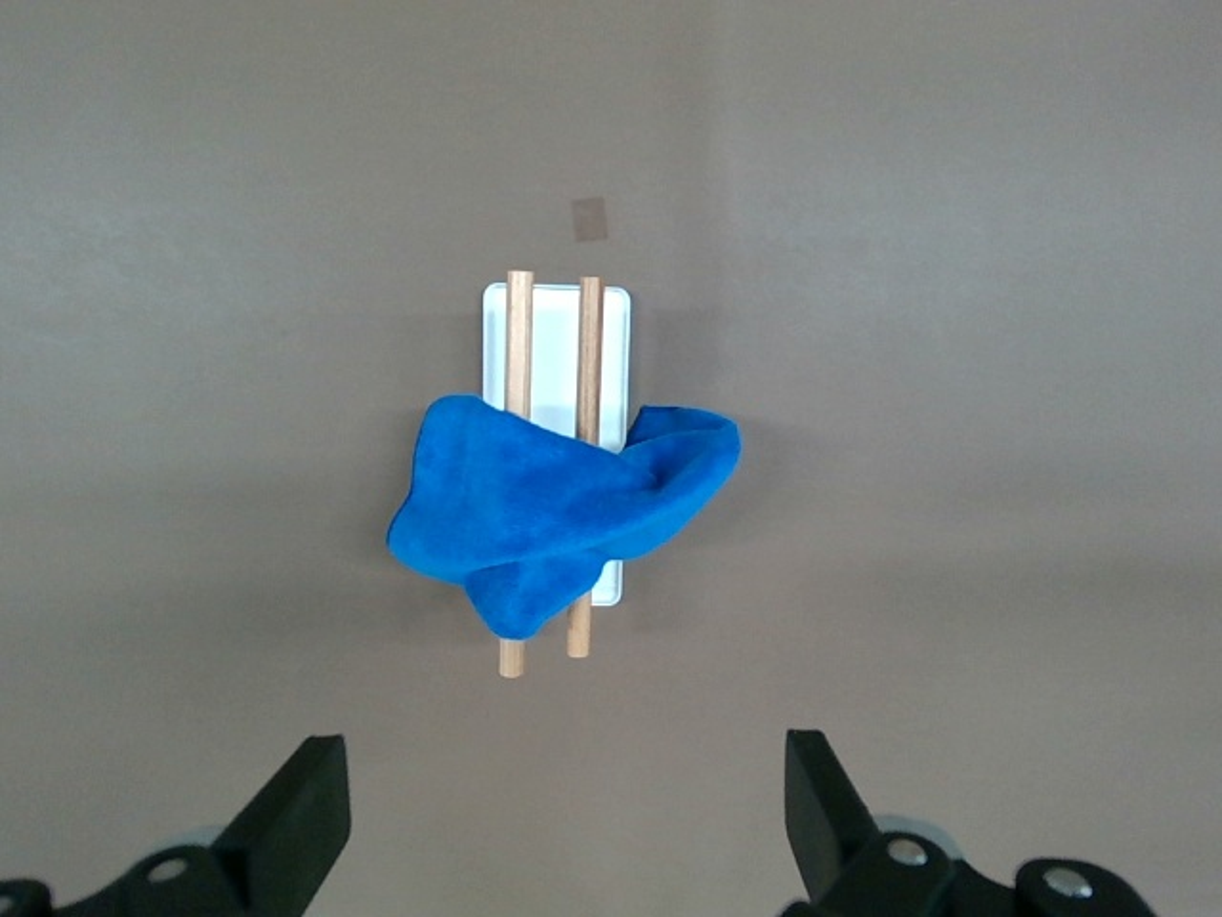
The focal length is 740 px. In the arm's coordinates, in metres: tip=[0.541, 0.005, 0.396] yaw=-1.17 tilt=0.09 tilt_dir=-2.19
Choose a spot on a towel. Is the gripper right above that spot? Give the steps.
Towel: pixel (554, 507)
Spot straight below the gripper: (576, 504)
Gap right in the image ~ -0.012 m
Gap up in the image ~ 0.000 m
Image right, in the arm's axes = (cos(yaw), sin(yaw)) = (cos(-1.17), sin(-1.17)) = (0.390, -0.921)
Image up, in the arm's axes = (-sin(yaw), cos(yaw)) = (0.921, 0.390)
Move = gap right * image right + gap up * image up = -0.012 * (0.390, -0.921) + 0.000 * (0.921, 0.390) = (-0.005, 0.011) m
Goal = tip + move = (0.541, 0.005) + (-0.005, 0.011) = (0.536, 0.016) m
Length of the move = sqrt((-0.005)**2 + 0.011**2) = 0.012 m
Lined up (within 0.02 m)? 0.012 < 0.02, so yes
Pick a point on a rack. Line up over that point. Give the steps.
Rack: pixel (554, 344)
Spot straight below the gripper: (576, 504)
Gap right in the image ~ -0.012 m
Gap up in the image ~ 0.088 m
Image right, in the arm's axes = (cos(yaw), sin(yaw)) = (cos(-1.17), sin(-1.17)) = (0.390, -0.921)
Image up, in the arm's axes = (-sin(yaw), cos(yaw)) = (0.921, 0.390)
Move = gap right * image right + gap up * image up = -0.012 * (0.390, -0.921) + 0.088 * (0.921, 0.390) = (0.076, 0.045) m
Goal = tip + move = (0.541, 0.005) + (0.076, 0.045) = (0.617, 0.050) m
Length of the move = sqrt(0.076**2 + 0.045**2) = 0.088 m
Lined up already (within 0.02 m)? 0.088 >= 0.02, so no
